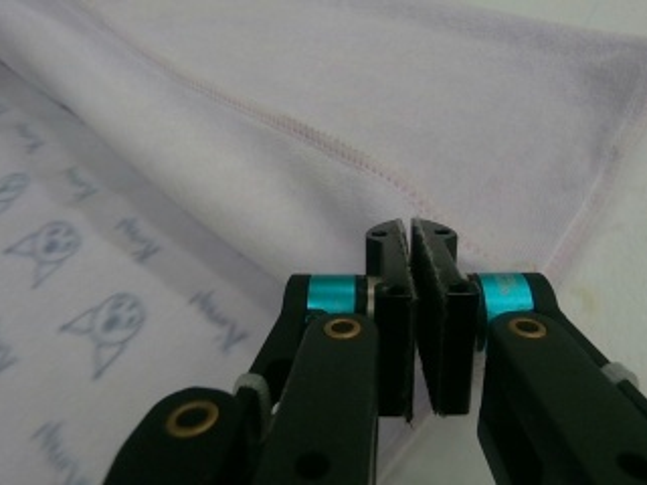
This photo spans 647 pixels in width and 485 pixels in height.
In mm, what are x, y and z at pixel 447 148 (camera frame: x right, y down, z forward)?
(52, -39, 179)

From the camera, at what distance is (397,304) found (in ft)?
0.26

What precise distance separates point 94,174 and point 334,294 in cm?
17.3

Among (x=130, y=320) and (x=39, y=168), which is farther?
(x=39, y=168)

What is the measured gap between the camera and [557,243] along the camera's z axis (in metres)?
0.15

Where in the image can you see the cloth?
(338, 91)

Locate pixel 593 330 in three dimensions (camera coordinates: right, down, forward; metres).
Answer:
(0.082, 0.027, 0.127)

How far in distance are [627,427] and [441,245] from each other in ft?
0.16

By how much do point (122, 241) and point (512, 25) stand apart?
0.21m

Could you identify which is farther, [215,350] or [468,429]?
[215,350]

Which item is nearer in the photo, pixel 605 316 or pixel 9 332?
pixel 605 316

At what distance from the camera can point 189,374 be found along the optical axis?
5.65 inches

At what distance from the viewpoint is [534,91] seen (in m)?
0.19

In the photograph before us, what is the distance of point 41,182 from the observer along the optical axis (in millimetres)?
216

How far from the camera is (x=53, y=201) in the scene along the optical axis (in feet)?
0.68

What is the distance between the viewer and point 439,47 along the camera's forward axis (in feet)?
0.71

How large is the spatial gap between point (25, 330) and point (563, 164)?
0.21 metres

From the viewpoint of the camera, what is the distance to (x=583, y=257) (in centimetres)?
14.2
